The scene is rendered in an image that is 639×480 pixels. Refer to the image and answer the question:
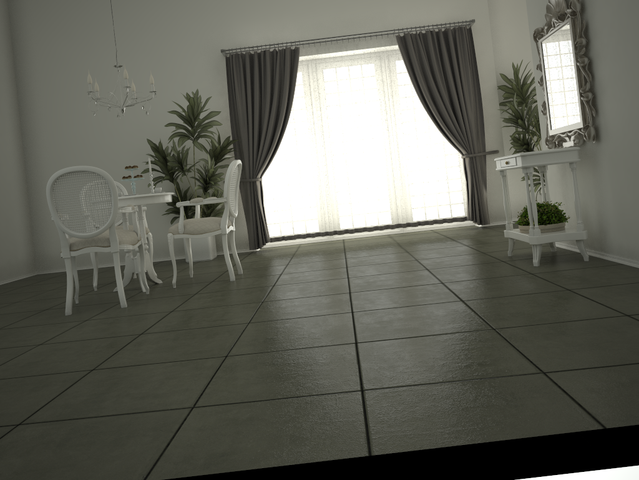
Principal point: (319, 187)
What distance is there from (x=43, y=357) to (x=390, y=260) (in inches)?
118

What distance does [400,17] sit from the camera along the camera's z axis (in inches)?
287

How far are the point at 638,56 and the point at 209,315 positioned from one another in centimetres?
300

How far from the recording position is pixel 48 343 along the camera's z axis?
10.3 ft

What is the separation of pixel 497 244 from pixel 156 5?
5.34 meters

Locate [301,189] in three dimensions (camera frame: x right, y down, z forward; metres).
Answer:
(-0.24, 0.02, 7.23)

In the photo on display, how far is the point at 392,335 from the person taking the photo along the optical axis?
2515mm

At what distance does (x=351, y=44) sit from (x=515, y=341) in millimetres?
5638

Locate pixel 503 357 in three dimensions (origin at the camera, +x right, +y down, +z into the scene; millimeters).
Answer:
(688, 633, 2062)

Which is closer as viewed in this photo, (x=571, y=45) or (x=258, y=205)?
(x=571, y=45)

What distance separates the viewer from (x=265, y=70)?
7.15 m

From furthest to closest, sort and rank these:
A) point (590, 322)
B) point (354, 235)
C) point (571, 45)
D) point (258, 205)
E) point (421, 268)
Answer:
1. point (354, 235)
2. point (258, 205)
3. point (421, 268)
4. point (571, 45)
5. point (590, 322)

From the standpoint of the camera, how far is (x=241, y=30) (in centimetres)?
736

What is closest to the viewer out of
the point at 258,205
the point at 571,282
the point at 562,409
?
the point at 562,409

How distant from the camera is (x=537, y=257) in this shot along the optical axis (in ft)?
12.7

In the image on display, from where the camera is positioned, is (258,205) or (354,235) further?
(354,235)

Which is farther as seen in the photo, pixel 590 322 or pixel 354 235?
pixel 354 235

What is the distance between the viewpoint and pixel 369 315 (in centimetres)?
295

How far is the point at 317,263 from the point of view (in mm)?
5352

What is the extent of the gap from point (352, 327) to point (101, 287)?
3.49 metres

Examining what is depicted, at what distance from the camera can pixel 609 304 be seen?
8.66ft

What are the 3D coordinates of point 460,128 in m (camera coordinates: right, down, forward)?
(1.79, -0.75, 7.01)

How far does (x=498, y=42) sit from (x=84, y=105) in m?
5.70
